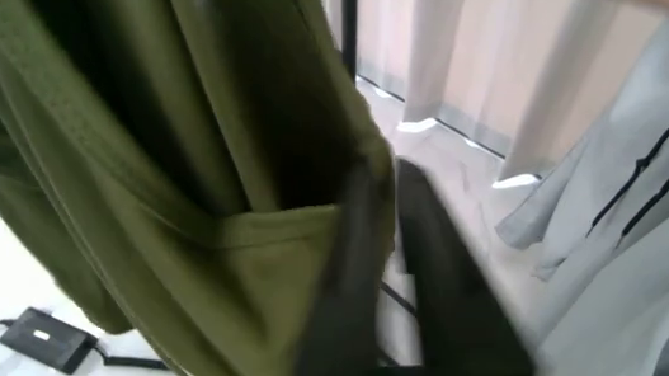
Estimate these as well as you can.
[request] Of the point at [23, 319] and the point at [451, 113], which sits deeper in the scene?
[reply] the point at [451, 113]
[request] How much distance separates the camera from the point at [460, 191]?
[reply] approx. 1.3 m
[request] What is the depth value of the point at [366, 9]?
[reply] approx. 1.5 m
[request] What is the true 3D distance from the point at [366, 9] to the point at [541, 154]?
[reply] approx. 0.8 m
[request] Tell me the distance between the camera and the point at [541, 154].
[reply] approx. 1.2 m
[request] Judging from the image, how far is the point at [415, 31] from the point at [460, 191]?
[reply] approx. 0.5 m
